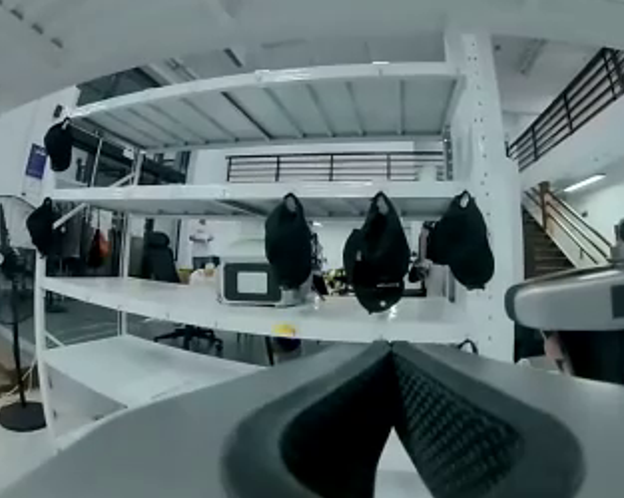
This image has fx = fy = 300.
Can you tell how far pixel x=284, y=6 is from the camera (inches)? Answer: Somewhere near 63 inches.
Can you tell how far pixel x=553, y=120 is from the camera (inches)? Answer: Somewhere near 151 inches.
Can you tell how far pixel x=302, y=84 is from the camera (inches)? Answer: Somewhere near 41 inches.
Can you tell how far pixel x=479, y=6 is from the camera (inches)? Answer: Somewhere near 49 inches.
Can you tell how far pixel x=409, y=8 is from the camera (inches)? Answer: Somewhere near 55 inches.
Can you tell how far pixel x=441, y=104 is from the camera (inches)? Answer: Somewhere near 42 inches.
